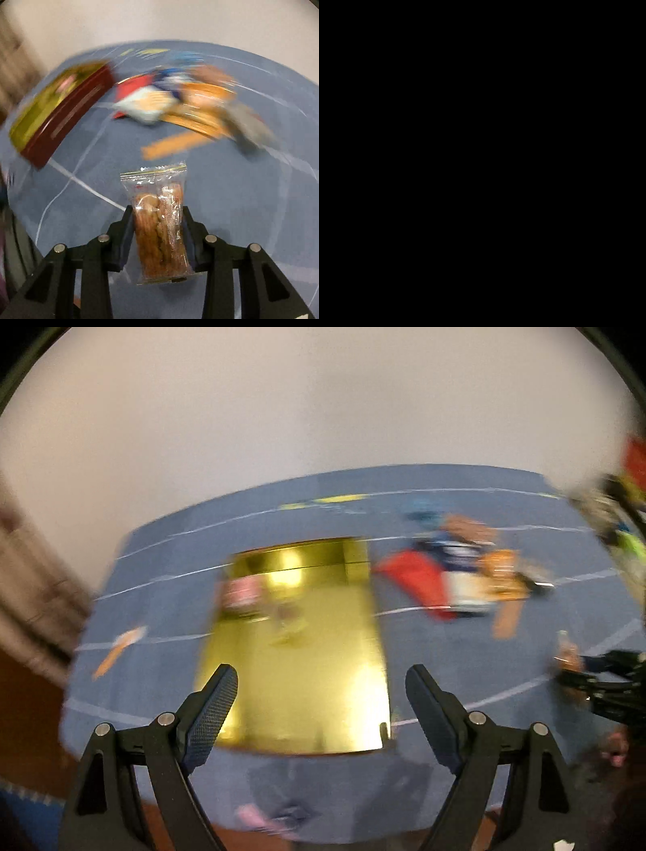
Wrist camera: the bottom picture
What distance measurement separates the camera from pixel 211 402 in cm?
33.3

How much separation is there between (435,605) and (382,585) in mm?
71

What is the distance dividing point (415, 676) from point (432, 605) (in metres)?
0.197

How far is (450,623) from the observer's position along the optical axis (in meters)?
0.258

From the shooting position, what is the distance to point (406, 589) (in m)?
0.294

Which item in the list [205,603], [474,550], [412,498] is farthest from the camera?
[412,498]

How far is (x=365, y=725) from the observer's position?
0.700 feet

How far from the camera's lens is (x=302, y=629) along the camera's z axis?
285 millimetres

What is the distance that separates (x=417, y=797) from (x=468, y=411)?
2.213ft

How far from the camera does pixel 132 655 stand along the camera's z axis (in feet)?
0.972

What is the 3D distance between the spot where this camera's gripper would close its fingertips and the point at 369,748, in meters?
0.129

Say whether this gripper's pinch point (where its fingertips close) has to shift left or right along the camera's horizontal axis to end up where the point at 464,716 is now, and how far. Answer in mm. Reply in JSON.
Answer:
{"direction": "right", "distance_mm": 50}

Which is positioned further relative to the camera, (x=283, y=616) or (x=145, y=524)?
(x=145, y=524)

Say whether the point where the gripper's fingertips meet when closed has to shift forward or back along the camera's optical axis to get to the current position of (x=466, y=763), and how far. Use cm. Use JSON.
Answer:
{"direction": "back", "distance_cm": 8.1}

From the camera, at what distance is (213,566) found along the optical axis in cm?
37.6

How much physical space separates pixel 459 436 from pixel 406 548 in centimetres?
37.3

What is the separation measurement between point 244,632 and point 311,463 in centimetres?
39.0

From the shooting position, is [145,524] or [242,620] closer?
[242,620]

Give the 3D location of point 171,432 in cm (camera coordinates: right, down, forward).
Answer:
(-31.9, -35.8, 36.3)

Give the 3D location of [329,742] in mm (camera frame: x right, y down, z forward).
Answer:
(7, 134, 209)

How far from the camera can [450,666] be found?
9.11 inches

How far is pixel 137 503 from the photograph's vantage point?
48.0cm

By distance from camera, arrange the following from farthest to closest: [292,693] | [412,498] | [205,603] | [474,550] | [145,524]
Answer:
[145,524] > [412,498] > [205,603] > [474,550] > [292,693]

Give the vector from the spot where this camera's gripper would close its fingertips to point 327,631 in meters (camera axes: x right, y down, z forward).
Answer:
(0.006, -0.001, 0.149)

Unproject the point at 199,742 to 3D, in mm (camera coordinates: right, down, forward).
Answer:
(-40, 46, 64)

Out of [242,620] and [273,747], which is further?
[242,620]

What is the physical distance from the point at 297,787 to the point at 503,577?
341 millimetres
